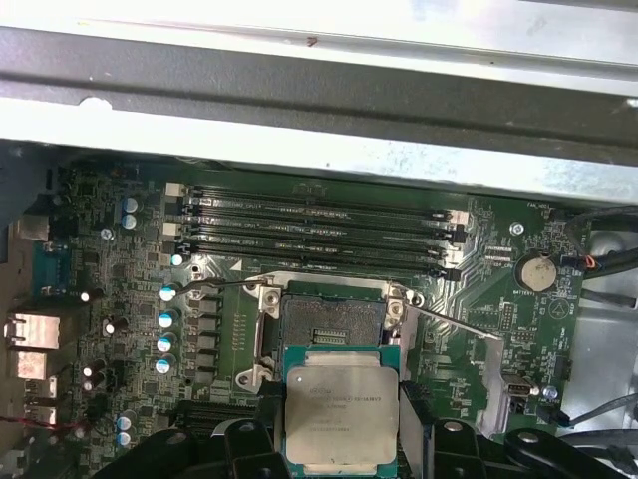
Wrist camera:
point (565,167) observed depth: 0.07 metres
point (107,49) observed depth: 0.07 metres
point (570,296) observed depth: 0.23 metres
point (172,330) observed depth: 0.23 metres
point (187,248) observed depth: 0.21 metres
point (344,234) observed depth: 0.22 metres
